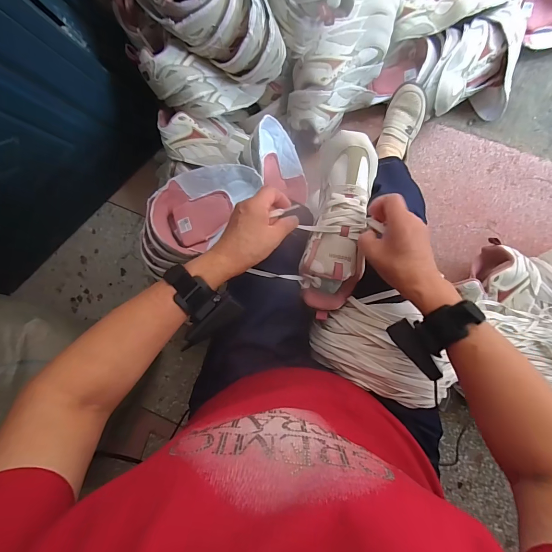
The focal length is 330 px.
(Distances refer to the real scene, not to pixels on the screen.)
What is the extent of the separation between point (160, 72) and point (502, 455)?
0.761 metres

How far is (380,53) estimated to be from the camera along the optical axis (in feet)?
2.551

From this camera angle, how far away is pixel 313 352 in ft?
1.624

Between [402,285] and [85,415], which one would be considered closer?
[85,415]

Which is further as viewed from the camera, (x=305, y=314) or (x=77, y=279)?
(x=77, y=279)

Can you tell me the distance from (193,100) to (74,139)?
285 millimetres

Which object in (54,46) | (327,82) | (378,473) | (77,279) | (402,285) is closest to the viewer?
(378,473)

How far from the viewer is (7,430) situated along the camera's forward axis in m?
0.261

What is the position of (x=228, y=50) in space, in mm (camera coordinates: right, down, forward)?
(-91, -428, 631)

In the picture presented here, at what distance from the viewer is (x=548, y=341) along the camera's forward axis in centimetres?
69.0

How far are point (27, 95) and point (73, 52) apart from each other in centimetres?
11.6

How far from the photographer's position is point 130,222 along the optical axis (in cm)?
100.4

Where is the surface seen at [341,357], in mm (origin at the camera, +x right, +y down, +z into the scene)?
(88, 109, 446)

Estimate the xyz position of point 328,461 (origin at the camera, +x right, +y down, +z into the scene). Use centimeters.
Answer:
(3.5, 12.5, 22.4)

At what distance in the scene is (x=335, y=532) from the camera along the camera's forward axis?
17.9cm

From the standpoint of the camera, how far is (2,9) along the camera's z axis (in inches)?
19.81

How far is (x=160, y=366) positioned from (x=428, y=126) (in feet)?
3.340

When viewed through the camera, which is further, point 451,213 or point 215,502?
point 451,213

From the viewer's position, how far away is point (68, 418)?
0.900 ft

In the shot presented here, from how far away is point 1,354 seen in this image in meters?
0.680

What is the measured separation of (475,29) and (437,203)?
399 millimetres

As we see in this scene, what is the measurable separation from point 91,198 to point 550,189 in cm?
124.6

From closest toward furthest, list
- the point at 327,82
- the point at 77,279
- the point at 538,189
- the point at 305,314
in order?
1. the point at 305,314
2. the point at 327,82
3. the point at 538,189
4. the point at 77,279
